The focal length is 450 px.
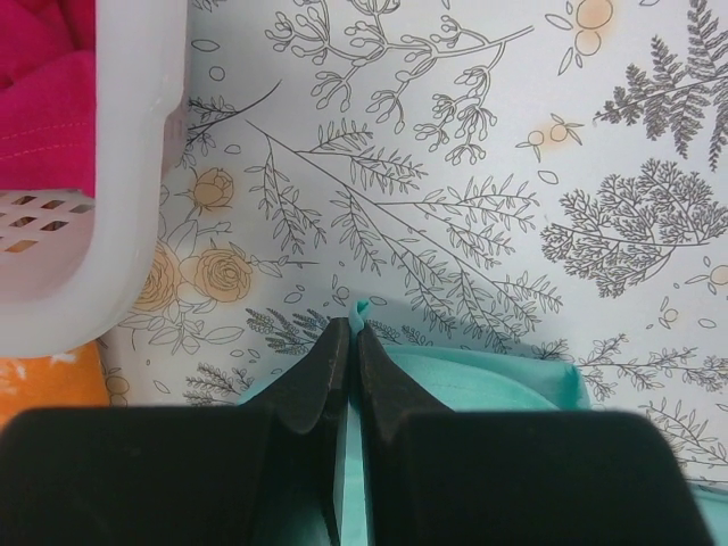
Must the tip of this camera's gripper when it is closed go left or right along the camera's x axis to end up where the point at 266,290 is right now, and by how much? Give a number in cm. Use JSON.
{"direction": "left", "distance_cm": 4.0}

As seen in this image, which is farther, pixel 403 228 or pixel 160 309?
pixel 160 309

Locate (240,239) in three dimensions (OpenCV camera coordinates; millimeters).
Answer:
(-52, -17, 203)

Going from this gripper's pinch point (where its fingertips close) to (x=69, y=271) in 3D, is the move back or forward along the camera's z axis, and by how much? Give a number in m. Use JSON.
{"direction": "back", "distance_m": 0.045}

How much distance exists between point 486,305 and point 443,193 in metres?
0.06

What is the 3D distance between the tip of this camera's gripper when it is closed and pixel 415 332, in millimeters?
67

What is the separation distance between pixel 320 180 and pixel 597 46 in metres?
0.12

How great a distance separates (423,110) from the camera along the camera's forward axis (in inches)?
7.08

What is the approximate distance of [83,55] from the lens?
13.6 centimetres

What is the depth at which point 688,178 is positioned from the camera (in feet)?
0.59

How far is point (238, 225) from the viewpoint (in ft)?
0.66

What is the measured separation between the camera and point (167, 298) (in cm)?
21.5

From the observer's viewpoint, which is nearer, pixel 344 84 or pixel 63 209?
pixel 63 209

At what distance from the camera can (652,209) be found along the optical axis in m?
0.18

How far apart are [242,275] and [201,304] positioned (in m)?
0.03

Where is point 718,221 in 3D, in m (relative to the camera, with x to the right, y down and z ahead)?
(0.151, -0.023, 0.183)

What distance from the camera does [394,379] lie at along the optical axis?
94 mm

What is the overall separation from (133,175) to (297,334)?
13.5cm

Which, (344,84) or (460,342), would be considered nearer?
(344,84)

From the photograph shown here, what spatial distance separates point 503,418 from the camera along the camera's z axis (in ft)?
0.11

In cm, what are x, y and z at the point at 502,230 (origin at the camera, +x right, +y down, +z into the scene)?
(6.3, -2.0, 19.2)

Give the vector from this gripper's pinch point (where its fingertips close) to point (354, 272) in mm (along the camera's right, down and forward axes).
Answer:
(1, -20, 53)

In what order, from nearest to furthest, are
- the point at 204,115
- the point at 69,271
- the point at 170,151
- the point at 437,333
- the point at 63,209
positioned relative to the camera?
the point at 69,271 < the point at 63,209 < the point at 170,151 < the point at 204,115 < the point at 437,333

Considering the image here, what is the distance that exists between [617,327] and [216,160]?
19.3 cm

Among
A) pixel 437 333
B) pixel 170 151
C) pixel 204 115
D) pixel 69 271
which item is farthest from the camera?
pixel 437 333

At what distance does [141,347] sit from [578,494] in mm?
231

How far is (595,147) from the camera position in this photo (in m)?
0.18
